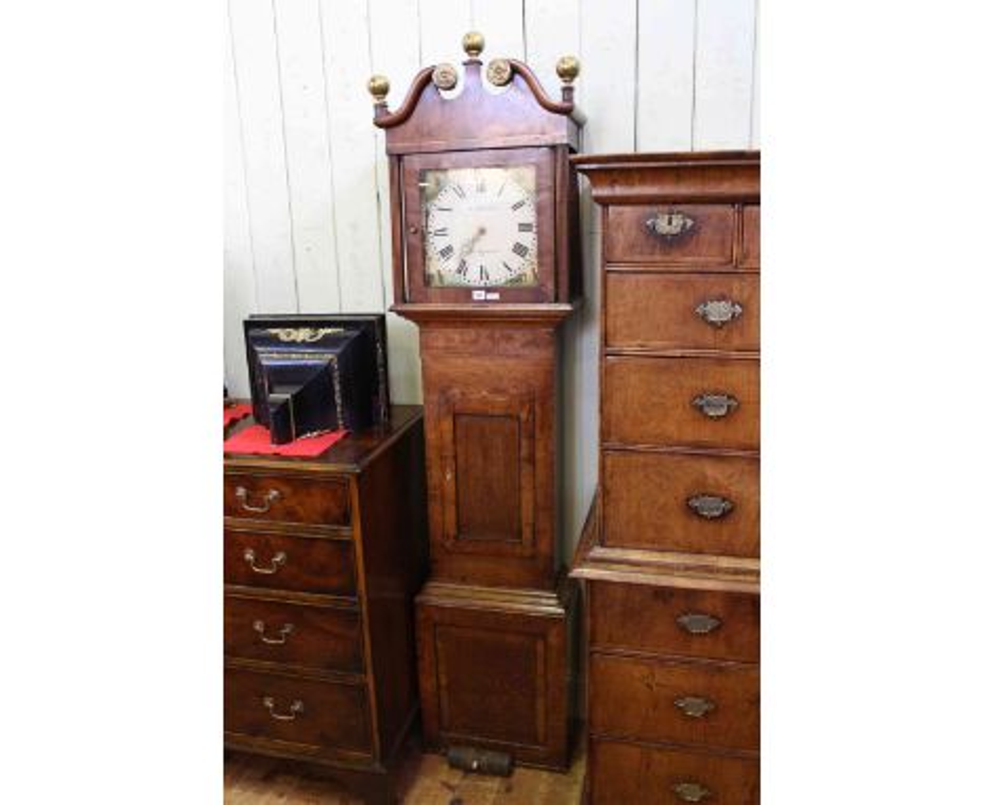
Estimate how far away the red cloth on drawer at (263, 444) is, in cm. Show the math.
Edge pixels: (228, 437), (337, 442)
Physical size ≈ 26.2 cm
Apparent size = √((337 − 228)² + (442 − 437)²) = 109 px
Focal length ≈ 790 px
Depth = focal length × physical size / apparent size = 790 × 26.2 / 109 = 189.9 cm
